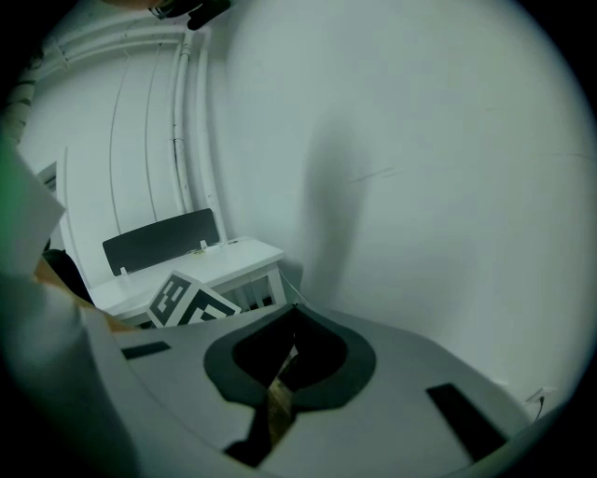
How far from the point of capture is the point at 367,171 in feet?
1.090

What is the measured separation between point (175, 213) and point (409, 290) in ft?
4.300

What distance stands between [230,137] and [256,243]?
929 mm

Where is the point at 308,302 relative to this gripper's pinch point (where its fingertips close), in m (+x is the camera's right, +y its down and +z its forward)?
(0.061, 0.325, 0.666)

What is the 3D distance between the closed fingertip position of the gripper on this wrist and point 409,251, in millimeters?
350

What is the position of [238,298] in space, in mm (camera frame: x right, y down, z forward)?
(-479, 482, 1024)

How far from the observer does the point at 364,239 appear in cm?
40.1

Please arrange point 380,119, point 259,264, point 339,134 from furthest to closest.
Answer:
point 259,264, point 339,134, point 380,119

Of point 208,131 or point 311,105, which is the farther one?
point 208,131

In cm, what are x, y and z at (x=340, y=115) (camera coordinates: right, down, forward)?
(11.9, -35.3, 32.6)

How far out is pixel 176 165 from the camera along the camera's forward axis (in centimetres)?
71.3

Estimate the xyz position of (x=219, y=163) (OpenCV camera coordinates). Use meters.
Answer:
(-0.618, -0.575, 0.952)

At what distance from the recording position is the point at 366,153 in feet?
1.039

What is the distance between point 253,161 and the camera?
0.779 m

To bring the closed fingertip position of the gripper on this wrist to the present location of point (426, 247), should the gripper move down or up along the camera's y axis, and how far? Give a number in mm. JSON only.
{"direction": "up", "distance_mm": 28}

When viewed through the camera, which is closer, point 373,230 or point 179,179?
point 373,230

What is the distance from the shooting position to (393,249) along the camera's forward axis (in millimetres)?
339

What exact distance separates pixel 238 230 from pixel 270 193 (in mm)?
535

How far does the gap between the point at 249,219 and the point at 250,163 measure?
16.58 inches

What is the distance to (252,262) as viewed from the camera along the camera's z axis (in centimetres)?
48.6

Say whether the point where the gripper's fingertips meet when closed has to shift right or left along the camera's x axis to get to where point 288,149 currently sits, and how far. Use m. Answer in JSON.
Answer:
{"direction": "left", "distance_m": 0.035}

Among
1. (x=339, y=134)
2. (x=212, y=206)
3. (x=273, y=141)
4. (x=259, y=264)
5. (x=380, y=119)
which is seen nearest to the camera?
(x=380, y=119)

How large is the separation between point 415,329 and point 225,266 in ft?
2.258

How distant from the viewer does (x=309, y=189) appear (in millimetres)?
513

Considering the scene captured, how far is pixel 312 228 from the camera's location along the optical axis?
0.561 m

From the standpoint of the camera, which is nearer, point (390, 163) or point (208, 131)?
point (390, 163)

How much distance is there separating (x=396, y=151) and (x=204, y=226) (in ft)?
3.378
